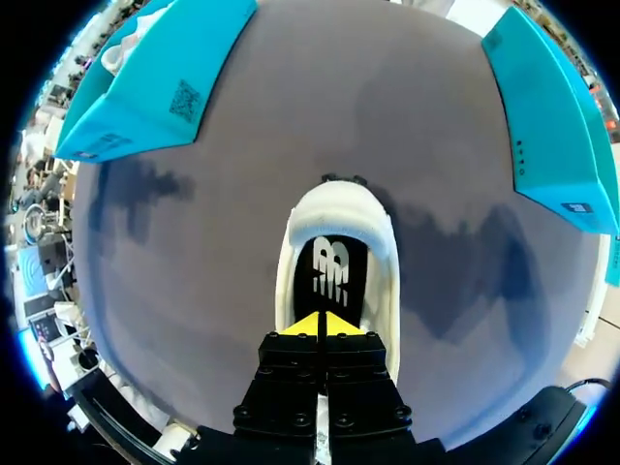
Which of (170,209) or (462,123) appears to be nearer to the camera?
(462,123)

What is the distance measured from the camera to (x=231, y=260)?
0.202 metres

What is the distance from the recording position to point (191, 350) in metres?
0.222

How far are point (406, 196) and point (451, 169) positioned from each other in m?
0.066

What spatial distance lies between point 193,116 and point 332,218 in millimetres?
225

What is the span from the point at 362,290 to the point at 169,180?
0.260 metres

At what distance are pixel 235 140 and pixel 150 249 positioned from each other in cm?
19.2

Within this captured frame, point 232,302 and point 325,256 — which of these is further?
point 232,302

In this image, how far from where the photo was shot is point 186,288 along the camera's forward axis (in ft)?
0.692

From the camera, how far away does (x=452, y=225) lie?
0.185 meters

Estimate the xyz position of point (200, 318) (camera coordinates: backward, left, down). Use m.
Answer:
(-0.214, 0.159, 0.103)

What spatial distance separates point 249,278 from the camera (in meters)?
0.203

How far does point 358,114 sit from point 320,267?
0.156 m

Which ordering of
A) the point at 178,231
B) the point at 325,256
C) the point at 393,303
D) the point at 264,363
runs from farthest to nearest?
the point at 178,231, the point at 325,256, the point at 393,303, the point at 264,363

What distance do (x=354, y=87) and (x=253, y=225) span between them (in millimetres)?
184

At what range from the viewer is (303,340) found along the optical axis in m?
0.082

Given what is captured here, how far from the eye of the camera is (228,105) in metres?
0.185

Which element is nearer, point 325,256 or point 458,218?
point 325,256

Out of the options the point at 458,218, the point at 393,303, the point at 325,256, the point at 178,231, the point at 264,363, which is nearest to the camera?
the point at 264,363

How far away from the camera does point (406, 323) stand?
19.8cm

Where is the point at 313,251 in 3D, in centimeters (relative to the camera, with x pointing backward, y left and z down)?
(-15.3, 0.8, 1.0)

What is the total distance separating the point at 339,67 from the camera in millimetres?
173

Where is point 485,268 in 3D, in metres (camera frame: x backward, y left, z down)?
(-0.186, -0.195, 0.037)
